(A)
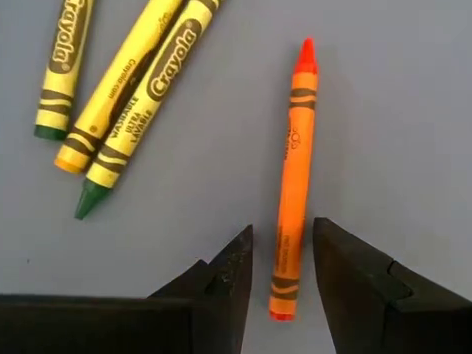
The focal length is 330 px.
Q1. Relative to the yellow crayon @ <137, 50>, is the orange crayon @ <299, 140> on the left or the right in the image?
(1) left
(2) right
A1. (2)

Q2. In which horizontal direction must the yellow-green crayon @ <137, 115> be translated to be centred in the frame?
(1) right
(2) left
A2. (1)

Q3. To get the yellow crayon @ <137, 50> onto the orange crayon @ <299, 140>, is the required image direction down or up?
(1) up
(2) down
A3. (2)

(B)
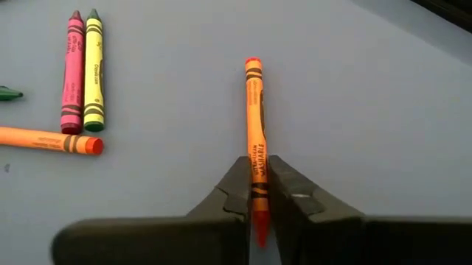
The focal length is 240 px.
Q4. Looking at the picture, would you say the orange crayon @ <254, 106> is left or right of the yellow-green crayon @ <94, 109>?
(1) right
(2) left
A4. (1)

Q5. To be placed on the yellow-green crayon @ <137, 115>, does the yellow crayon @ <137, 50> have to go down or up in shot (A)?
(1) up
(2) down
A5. (2)

